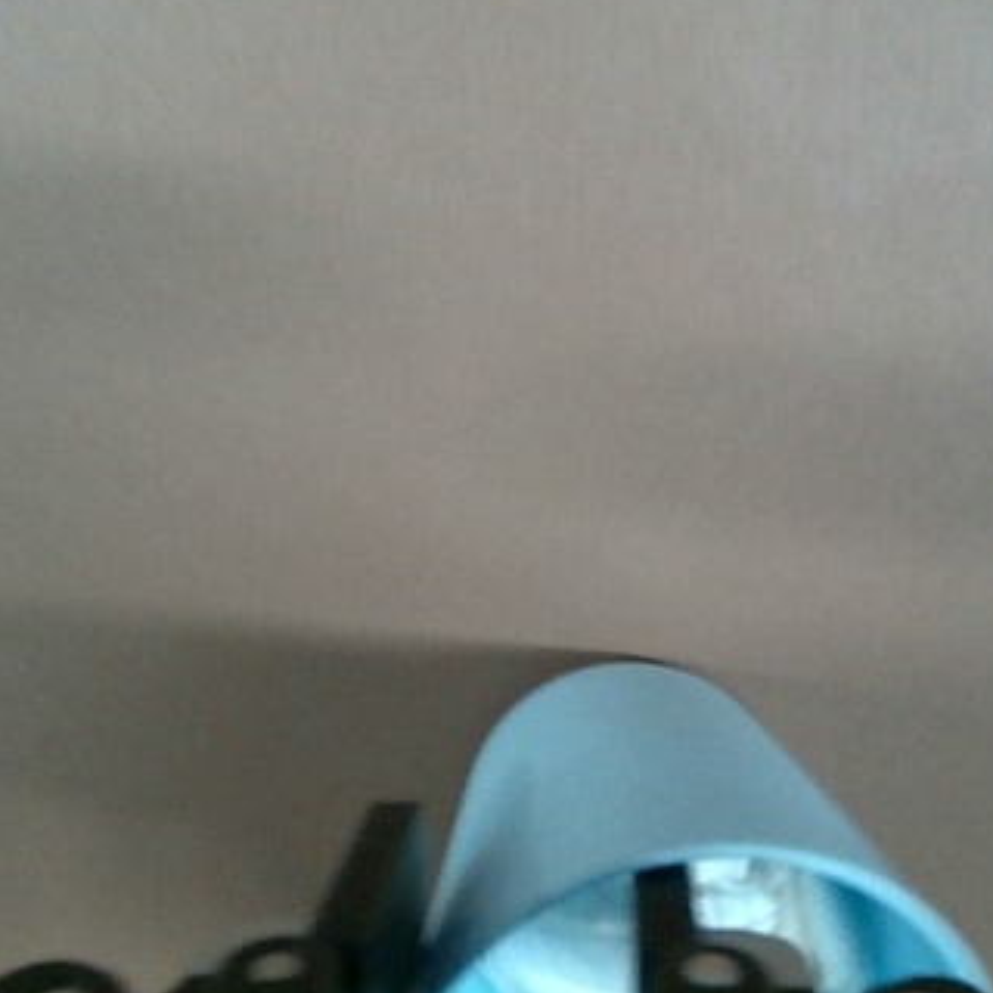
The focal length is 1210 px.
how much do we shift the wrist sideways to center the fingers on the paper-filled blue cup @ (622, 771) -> 1.3 cm to the right
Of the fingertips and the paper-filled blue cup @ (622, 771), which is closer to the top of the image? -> the paper-filled blue cup @ (622, 771)
